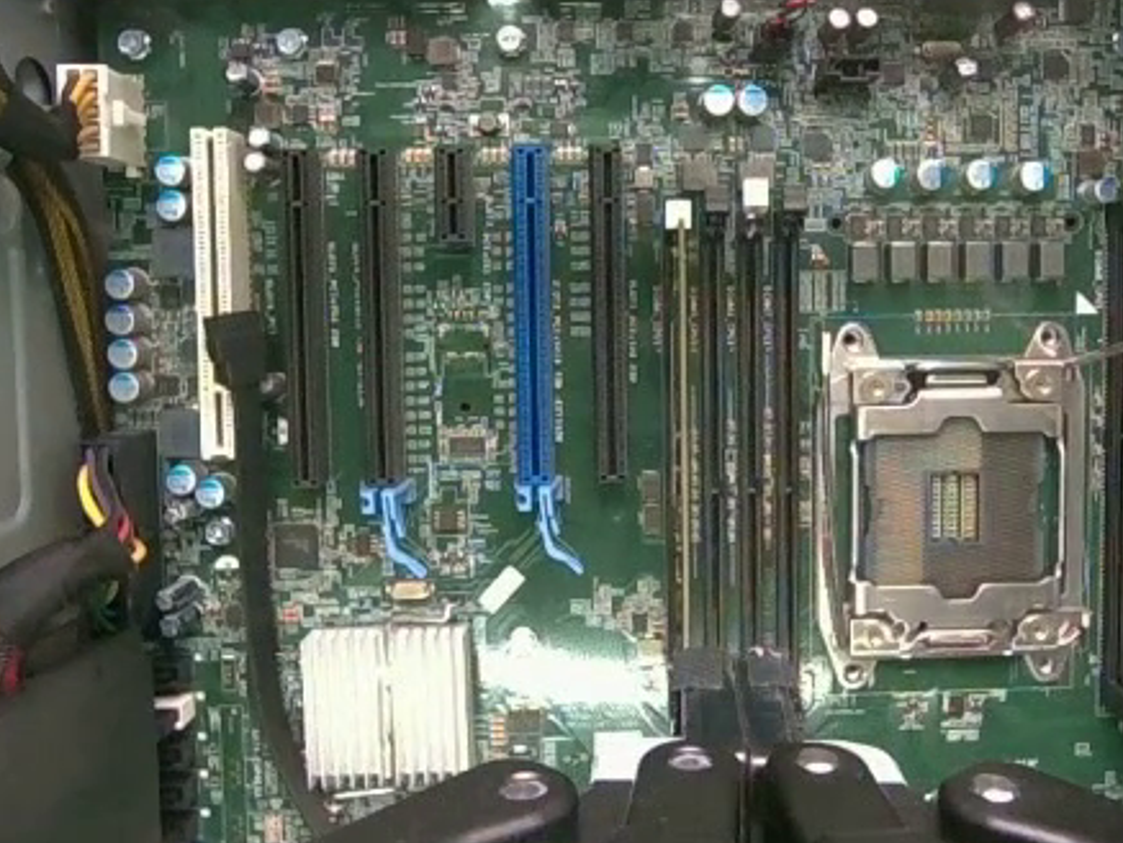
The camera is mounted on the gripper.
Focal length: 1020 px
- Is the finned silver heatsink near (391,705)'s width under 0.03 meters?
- No
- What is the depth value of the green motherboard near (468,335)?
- 0.279 meters
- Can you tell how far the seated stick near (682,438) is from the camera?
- 0.281 meters
